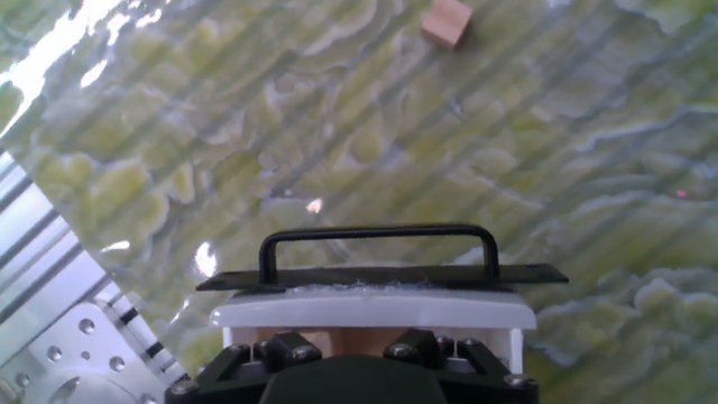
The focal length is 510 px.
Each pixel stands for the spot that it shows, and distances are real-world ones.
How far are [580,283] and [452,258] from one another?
108 mm

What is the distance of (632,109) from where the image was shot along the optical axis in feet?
1.349

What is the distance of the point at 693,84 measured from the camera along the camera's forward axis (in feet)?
1.326

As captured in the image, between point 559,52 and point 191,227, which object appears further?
point 191,227

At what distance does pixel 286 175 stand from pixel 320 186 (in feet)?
0.105

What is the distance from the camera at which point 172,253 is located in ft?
1.547

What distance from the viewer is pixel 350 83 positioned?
43.6 cm

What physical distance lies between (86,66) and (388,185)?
295mm

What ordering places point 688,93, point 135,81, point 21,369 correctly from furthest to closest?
1. point 21,369
2. point 135,81
3. point 688,93

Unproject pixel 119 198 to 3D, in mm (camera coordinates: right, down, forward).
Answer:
(-225, 1, 472)

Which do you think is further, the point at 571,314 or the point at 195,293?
the point at 195,293

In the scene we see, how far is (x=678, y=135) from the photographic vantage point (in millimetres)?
409

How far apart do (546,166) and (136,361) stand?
411 mm

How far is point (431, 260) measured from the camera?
1.454 feet

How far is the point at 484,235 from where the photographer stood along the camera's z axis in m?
0.280

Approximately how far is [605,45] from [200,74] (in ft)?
1.121

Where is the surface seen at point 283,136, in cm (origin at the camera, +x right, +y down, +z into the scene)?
(-7.0, -5.4, 44.8)

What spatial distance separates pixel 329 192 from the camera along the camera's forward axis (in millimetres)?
448

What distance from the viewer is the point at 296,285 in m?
0.283

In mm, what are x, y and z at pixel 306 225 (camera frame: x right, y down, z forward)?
(-50, 25, 454)

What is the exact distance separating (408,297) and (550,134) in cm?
23.3

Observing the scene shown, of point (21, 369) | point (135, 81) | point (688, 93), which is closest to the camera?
point (688, 93)

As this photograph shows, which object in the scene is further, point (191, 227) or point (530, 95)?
point (191, 227)
